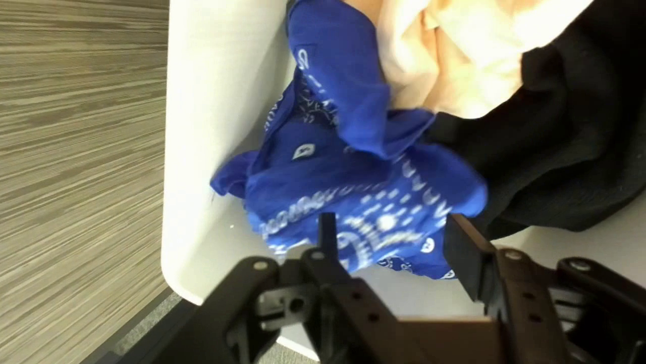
<question>Camera distance of the black cloth seen at <555, 146>? Answer in cm.</question>
<answer>21</answer>
<question>distance camera the spot at pixel <320, 329>
Answer in cm.</question>
<answer>11</answer>
<question>closer one? the spot at pixel <603, 82> / the spot at pixel <484, 264></question>
<answer>spot at pixel <484, 264></answer>
<question>What is the depth value of the spot at pixel <92, 48>? Answer in cm.</question>
<answer>40</answer>
<question>What is the depth value of the spot at pixel <56, 207>? Answer in cm.</question>
<answer>44</answer>
<question>What depth would a depth sensor at the camera report for the spot at pixel <541, 97>? Answer in cm.</question>
<answer>22</answer>
<question>How far off is the spot at pixel <573, 248> from whoever took this picture? Answer in cm.</question>
<answer>23</answer>
<question>Checking: how far is the black cloth seen at <555, 146> from the spot at pixel <484, 264>? Answer in cm.</question>
<answer>12</answer>
